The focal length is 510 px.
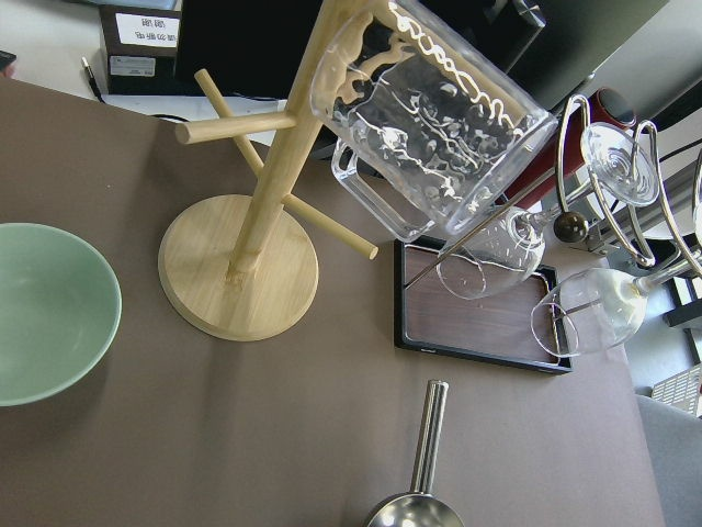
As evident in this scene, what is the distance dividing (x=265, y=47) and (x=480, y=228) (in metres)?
0.278

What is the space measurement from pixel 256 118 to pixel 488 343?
1.252 feet

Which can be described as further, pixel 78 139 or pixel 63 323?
pixel 78 139

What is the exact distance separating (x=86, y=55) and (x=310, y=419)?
546 mm

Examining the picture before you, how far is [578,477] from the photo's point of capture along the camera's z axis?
52.4 cm

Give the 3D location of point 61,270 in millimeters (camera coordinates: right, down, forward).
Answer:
(-225, 7, 392)

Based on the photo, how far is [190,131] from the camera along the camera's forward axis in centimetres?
23.4

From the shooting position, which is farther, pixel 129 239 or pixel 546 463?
pixel 546 463

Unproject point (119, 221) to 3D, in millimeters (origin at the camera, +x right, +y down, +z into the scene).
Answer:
(-213, -37, 463)

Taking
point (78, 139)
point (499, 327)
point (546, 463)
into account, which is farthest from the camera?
point (499, 327)

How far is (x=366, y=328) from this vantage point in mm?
510

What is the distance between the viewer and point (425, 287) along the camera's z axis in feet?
1.806

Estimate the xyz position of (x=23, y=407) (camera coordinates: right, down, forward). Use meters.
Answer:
(-0.243, 0.108, 0.373)

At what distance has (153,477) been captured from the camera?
38.5cm

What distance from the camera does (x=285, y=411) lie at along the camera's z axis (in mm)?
444

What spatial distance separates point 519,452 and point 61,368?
422 millimetres

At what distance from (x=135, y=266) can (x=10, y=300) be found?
9.7 centimetres

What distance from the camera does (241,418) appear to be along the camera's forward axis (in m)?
0.428

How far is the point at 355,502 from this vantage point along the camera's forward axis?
432mm

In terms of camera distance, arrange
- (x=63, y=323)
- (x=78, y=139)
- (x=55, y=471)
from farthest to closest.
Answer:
(x=78, y=139)
(x=63, y=323)
(x=55, y=471)

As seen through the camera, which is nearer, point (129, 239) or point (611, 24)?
point (129, 239)

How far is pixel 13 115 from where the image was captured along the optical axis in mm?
470

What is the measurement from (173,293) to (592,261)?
1.743ft
